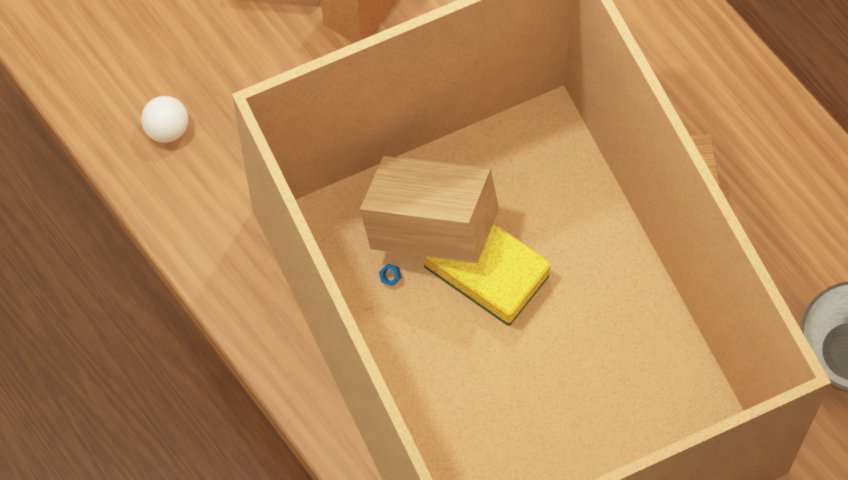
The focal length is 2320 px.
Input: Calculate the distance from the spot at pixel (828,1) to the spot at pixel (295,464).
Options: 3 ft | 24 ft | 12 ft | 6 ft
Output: 3 ft
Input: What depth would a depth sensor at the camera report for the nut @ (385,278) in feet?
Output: 6 ft
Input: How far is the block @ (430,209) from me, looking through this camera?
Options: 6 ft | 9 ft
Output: 6 ft
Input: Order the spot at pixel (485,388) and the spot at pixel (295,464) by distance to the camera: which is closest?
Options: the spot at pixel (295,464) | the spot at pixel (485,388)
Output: the spot at pixel (485,388)
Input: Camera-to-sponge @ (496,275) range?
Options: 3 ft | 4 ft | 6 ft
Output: 6 ft
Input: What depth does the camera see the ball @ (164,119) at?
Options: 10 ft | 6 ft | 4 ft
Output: 6 ft
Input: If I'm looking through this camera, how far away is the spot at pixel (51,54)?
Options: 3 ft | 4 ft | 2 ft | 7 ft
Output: 7 ft
